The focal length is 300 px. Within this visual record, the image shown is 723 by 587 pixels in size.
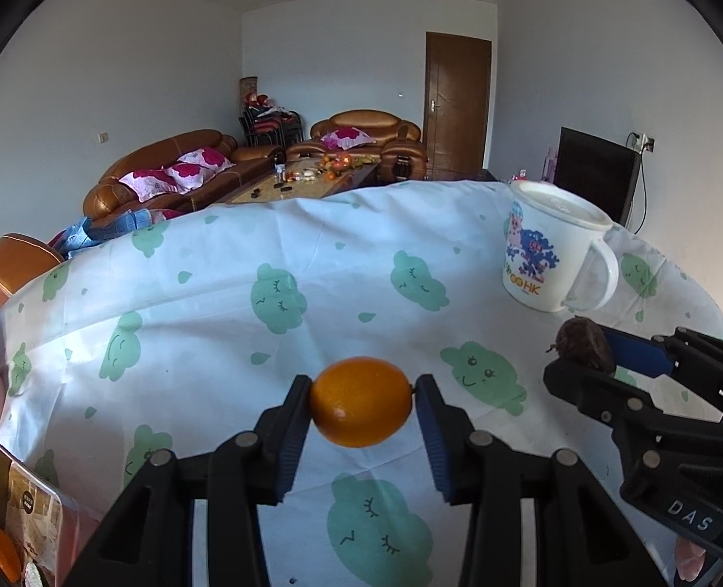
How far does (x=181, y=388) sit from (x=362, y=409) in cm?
13.9

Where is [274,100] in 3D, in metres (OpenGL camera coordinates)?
(-1.240, 2.777, -3.459)

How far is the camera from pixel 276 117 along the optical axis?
316.4cm

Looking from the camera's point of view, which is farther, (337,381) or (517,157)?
(517,157)

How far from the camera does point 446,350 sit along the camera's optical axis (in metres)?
0.194

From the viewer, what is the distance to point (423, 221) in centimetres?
28.0

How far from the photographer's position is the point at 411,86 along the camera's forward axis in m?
3.184

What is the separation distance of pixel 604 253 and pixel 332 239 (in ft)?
0.752

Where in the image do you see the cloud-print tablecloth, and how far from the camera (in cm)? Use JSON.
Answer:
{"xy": [188, 345], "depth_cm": 19.1}

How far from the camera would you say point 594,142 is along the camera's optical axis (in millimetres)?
1012

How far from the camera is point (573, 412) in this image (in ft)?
0.476

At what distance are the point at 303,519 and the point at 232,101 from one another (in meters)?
4.449

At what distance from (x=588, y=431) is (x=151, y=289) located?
1.153 feet

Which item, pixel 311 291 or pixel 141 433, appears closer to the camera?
pixel 141 433

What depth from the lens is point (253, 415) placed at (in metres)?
0.153

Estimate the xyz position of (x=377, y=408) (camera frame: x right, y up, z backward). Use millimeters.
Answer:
(6, -40, -98)

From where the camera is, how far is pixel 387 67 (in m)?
3.070

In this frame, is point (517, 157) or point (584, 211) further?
point (517, 157)
